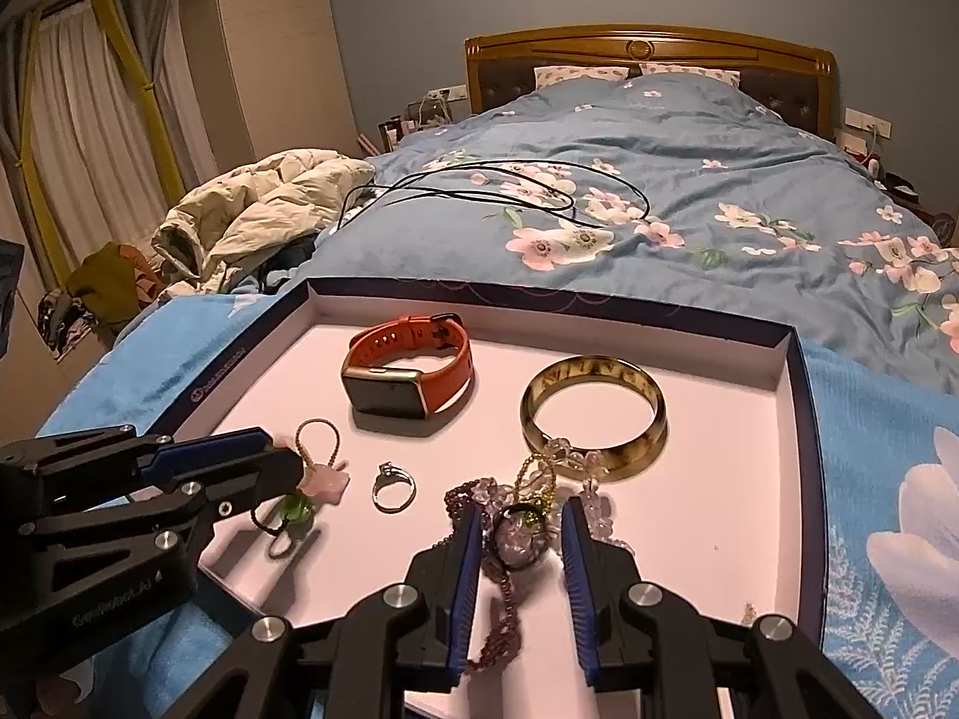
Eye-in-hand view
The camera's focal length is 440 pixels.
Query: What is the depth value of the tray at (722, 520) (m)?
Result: 0.144 m
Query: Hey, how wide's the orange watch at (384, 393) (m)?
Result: 0.062 m
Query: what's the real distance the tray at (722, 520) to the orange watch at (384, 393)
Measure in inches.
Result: 6.0 in
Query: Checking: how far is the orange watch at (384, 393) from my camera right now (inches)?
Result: 7.5 in
